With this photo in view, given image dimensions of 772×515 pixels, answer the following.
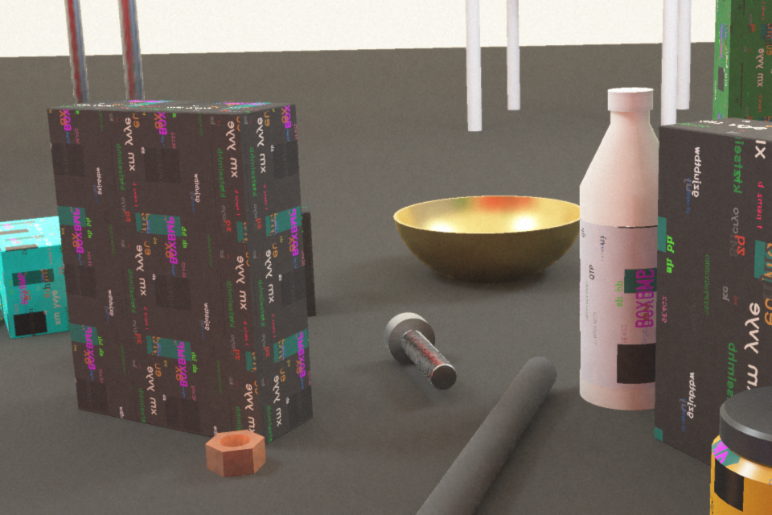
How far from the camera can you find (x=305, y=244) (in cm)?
104.2

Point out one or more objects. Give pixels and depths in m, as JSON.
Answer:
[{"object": "box", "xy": [185, 262], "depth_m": 0.758}, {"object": "nut", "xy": [236, 453], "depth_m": 0.713}]

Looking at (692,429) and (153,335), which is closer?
(692,429)

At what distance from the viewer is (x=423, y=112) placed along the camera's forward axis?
2.701m

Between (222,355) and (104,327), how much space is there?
104mm

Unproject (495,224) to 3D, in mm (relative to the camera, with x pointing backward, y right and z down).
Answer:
(-1262, 119, -35)

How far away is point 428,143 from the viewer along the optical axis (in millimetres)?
2169

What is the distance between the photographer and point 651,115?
2.467 metres

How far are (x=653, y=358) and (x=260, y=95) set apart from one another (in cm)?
261.5

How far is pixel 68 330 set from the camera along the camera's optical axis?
1.041 metres

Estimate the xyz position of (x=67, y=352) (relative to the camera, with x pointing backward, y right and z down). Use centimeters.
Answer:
(-98.1, -26.9, 8.0)

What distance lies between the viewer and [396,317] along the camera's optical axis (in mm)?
917

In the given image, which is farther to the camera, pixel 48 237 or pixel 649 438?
pixel 48 237

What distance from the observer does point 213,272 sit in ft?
2.450

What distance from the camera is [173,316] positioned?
30.46 inches

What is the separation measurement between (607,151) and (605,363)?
145 millimetres

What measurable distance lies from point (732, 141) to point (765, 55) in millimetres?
156

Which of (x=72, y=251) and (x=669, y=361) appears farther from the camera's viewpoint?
(x=72, y=251)
